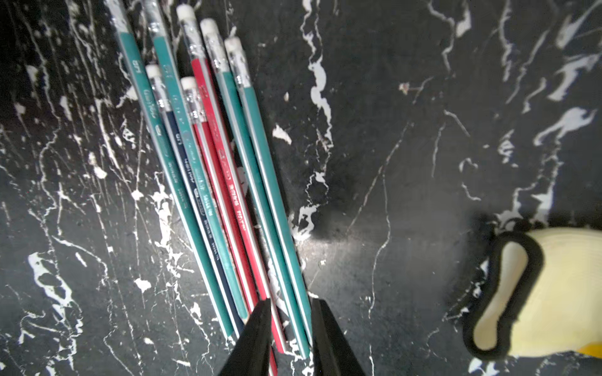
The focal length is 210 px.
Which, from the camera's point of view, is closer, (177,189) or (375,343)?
(177,189)

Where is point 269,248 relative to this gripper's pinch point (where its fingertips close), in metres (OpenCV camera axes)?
(-0.014, -0.019, 0.029)

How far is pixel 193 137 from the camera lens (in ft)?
0.349

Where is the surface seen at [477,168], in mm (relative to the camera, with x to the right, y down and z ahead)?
(92, -10, 105)

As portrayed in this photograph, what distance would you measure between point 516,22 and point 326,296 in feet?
0.505

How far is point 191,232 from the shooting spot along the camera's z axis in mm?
123

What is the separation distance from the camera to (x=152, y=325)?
0.512 ft

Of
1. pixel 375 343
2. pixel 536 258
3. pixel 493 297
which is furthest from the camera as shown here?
pixel 375 343

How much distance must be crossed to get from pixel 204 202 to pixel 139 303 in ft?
0.322

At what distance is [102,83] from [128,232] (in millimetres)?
81

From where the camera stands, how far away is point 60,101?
112 mm

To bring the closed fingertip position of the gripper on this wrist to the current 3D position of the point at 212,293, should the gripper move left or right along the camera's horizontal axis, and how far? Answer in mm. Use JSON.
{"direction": "left", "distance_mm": 52}

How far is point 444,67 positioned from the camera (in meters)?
0.093

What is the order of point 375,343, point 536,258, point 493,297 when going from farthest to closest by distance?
point 375,343 > point 493,297 > point 536,258

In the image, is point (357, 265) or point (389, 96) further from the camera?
point (357, 265)

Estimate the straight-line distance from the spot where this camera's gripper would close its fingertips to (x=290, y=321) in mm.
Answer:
54

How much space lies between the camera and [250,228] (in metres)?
0.120

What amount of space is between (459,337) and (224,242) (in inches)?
6.36

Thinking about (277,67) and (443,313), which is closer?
(277,67)

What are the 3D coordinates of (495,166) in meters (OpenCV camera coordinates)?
(0.100, -0.011, 0.104)

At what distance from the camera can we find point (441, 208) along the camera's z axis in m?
0.112

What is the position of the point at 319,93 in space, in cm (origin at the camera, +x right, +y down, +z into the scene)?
(1.3, -4.3, 10.0)

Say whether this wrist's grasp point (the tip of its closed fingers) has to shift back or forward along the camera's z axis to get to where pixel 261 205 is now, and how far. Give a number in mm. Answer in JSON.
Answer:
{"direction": "forward", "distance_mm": 21}

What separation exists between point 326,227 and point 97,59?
5.59 inches

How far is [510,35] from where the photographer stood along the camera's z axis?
88mm

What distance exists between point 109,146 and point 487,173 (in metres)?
0.200

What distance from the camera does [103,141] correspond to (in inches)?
4.58
